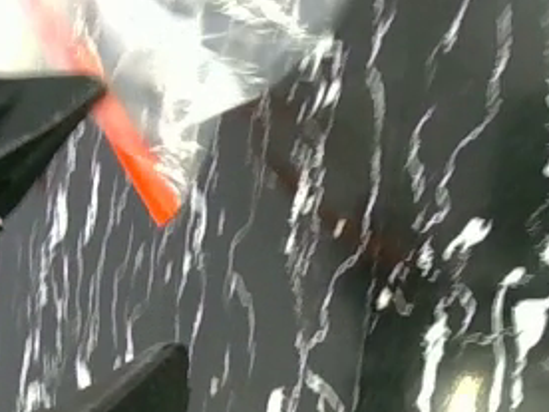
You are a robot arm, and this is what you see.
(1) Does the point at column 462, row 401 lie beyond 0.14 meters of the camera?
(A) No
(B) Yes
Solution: B
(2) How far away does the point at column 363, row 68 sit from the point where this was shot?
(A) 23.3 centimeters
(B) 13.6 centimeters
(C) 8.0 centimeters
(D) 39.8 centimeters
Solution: D
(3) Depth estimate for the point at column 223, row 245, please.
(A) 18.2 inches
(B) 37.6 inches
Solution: A
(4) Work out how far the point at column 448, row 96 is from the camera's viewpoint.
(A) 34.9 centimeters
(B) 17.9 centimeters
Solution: A
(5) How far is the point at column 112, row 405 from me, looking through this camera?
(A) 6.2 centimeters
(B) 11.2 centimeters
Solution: B
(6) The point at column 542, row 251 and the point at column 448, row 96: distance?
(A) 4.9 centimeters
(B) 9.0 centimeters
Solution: B
